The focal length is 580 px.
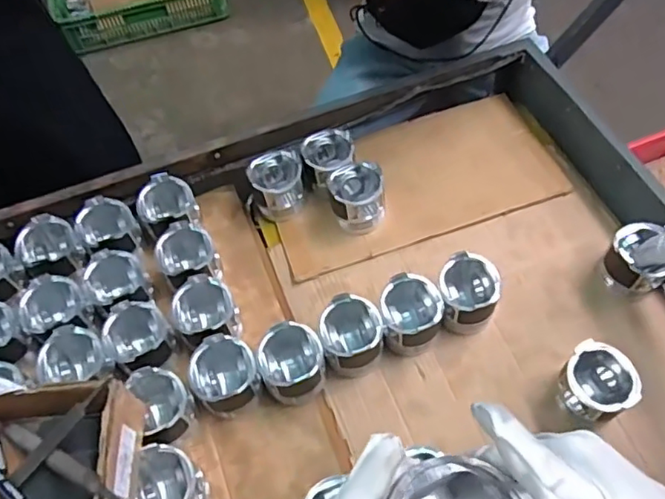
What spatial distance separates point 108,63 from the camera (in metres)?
2.109

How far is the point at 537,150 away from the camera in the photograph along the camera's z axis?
38.10 inches

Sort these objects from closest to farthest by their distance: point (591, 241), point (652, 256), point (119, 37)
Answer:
point (652, 256) < point (591, 241) < point (119, 37)

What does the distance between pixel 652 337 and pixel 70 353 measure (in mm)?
790

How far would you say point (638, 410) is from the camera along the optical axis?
2.427 feet

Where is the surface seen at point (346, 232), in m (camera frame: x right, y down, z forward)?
(0.022, -0.026, 0.910)

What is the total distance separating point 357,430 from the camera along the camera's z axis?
754mm

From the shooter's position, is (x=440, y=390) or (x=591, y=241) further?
(x=591, y=241)

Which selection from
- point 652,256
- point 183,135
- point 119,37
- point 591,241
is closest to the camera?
point 652,256

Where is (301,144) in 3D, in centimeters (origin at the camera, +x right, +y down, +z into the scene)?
(-4.8, -16.7, 92.8)

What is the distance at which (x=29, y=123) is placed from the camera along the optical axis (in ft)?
2.831

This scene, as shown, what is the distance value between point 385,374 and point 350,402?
6.1 cm

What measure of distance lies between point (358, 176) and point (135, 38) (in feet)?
5.360

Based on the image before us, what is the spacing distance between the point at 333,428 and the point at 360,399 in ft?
0.169

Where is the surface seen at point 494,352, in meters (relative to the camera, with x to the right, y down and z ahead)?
(0.225, 0.143, 0.798)

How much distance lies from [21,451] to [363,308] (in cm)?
42.7

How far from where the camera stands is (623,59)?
2.112 meters

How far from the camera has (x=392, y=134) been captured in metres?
1.035

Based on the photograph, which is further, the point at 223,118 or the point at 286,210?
the point at 223,118

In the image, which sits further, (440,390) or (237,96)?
(237,96)

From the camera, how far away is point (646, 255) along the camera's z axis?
2.494ft

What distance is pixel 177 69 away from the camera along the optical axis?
207.2 cm

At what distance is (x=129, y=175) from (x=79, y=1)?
1.689 metres
